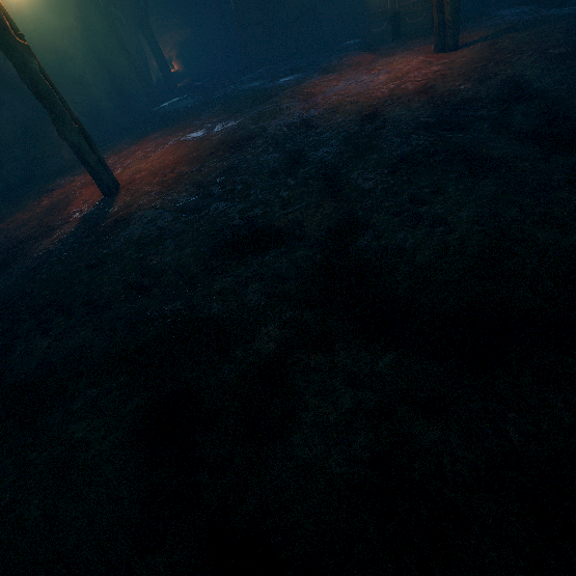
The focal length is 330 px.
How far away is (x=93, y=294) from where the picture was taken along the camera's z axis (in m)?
4.11

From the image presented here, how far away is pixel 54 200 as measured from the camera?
27.0 feet

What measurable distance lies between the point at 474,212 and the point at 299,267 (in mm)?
1845

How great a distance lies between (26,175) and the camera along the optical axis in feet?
35.0

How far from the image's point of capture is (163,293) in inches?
152

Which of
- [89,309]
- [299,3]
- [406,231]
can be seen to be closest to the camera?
[406,231]

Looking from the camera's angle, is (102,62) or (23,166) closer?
(23,166)

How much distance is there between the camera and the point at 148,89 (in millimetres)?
15322

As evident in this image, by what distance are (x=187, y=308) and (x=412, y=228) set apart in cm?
248

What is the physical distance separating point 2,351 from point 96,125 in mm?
12500

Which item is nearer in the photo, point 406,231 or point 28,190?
point 406,231

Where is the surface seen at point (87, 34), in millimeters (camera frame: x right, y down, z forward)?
(-8174, -10362, 13373)

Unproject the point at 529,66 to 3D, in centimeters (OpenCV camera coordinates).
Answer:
(428, -392, 585)

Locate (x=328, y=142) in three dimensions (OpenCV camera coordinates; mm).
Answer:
(720, -2586, 5864)

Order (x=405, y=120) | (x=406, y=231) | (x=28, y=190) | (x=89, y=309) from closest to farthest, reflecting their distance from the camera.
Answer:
(x=406, y=231) < (x=89, y=309) < (x=405, y=120) < (x=28, y=190)

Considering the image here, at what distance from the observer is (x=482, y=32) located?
28.4 ft

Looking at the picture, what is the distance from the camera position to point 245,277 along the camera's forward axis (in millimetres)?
3622

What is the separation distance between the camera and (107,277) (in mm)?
4344

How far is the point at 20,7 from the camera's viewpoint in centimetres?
1018

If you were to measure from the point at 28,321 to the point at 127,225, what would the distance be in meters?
2.11

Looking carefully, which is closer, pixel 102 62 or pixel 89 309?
pixel 89 309

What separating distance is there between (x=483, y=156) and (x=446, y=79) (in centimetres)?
375

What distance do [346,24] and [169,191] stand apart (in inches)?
494
